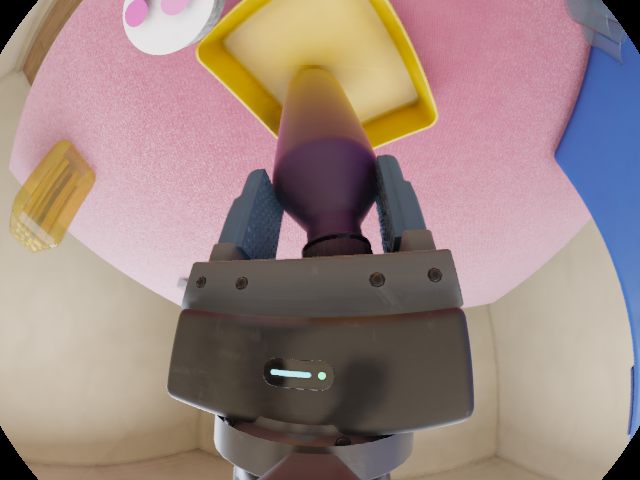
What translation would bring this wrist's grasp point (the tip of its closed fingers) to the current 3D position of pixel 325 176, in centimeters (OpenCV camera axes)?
(0.0, 0.1, -2.4)

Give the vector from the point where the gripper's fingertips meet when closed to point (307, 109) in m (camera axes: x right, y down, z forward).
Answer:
(-0.011, -0.055, 0.003)

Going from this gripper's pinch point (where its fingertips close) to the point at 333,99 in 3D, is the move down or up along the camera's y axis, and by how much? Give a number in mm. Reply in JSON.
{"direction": "up", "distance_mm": 71}

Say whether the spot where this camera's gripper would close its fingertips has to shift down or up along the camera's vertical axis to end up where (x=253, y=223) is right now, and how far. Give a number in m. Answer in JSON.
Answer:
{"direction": "down", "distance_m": 0.024}

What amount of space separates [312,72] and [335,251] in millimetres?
208

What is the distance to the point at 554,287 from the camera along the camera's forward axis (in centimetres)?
111.5

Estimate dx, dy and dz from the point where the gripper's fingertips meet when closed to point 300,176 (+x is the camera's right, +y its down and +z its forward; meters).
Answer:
(-0.012, 0.000, -0.020)

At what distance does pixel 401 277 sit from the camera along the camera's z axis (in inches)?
2.43

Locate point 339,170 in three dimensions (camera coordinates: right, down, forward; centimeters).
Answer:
(0.9, -3.4, 10.4)

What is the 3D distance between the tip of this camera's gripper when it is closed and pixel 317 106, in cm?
5.7

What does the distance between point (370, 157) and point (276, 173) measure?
5.2 cm

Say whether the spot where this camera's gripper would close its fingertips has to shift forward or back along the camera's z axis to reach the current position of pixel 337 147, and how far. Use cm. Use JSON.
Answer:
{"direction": "back", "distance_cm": 2.3}

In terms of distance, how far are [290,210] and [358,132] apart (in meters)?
0.06

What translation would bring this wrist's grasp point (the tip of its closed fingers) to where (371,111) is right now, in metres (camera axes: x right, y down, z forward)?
(0.068, -0.144, 0.137)

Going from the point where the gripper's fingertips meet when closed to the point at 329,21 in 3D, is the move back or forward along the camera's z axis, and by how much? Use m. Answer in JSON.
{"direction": "forward", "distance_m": 0.036}

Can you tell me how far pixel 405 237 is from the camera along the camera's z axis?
0.07 meters

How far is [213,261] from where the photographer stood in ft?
0.26

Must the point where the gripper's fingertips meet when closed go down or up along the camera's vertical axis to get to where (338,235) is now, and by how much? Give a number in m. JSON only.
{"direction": "down", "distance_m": 0.030}

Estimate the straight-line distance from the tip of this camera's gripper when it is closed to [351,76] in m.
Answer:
0.20

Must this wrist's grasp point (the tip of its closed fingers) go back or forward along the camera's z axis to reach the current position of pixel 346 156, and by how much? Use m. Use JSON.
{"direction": "back", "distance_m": 0.022}
